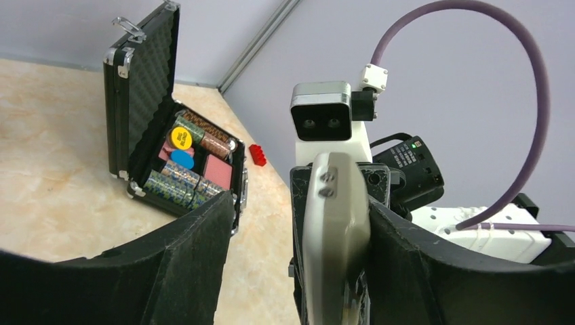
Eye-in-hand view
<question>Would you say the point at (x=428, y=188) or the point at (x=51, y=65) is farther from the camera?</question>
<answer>point at (x=51, y=65)</answer>
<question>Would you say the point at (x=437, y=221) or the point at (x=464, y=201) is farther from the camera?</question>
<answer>point at (x=464, y=201)</answer>
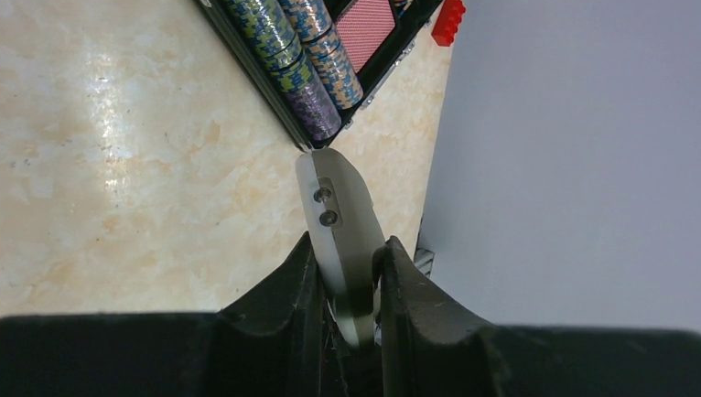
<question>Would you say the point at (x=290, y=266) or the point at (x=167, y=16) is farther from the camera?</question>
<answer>point at (x=167, y=16)</answer>
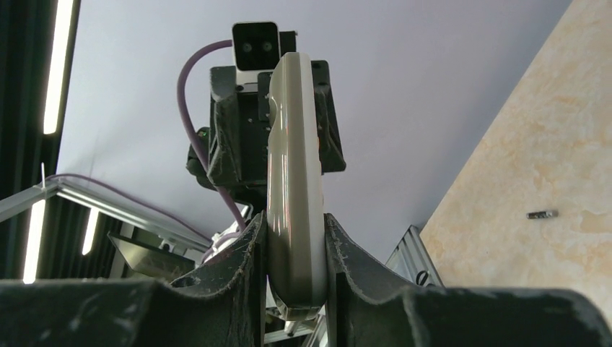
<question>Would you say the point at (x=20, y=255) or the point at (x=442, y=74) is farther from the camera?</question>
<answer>point at (x=20, y=255)</answer>
